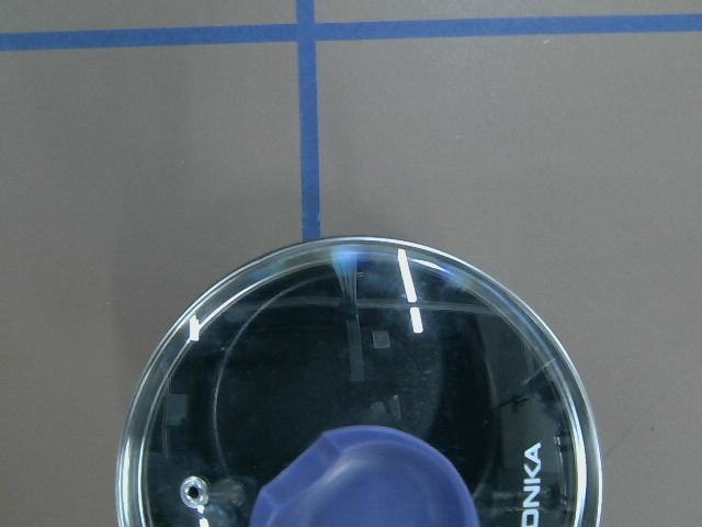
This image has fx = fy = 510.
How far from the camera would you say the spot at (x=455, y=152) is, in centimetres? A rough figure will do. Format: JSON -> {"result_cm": 28}
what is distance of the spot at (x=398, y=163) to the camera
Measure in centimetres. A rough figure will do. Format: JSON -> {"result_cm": 28}
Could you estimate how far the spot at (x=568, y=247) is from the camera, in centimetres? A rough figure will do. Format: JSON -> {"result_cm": 28}
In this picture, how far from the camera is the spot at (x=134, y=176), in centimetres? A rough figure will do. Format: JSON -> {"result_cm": 28}
